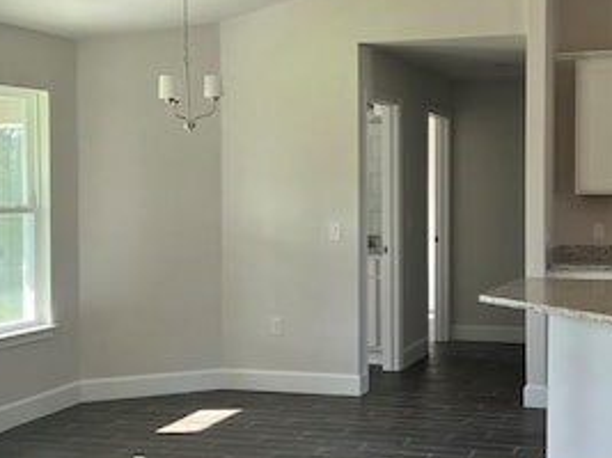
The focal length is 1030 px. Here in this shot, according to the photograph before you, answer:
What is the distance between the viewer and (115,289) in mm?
6873

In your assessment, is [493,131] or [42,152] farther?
[493,131]

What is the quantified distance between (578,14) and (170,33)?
271 centimetres

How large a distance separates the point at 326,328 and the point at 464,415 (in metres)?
1.17

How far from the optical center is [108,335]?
686cm

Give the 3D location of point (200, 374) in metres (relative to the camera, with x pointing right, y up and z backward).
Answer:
(-0.71, -0.99, -7.10)

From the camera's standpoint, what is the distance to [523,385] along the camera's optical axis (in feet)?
23.0

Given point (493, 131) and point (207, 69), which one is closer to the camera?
point (207, 69)

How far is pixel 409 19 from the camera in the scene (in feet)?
21.8

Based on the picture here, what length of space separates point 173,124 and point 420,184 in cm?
230

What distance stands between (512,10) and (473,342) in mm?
3673

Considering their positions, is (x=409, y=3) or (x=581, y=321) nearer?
(x=581, y=321)

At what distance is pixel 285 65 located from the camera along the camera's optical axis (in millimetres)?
6904

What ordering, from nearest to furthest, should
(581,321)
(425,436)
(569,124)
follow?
(581,321), (425,436), (569,124)

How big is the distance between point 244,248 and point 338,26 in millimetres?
1627

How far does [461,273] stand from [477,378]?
83.6 inches

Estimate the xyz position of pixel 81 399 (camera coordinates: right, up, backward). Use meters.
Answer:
(-1.45, -1.11, -6.78)

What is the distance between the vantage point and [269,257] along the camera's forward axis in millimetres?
7024

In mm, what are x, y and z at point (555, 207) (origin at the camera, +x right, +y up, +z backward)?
(1682, 147, -6829)

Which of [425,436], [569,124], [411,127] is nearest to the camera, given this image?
[425,436]

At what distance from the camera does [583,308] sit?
3.99 meters

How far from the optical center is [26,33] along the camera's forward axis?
627 cm

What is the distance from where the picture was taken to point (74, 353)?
6.76m
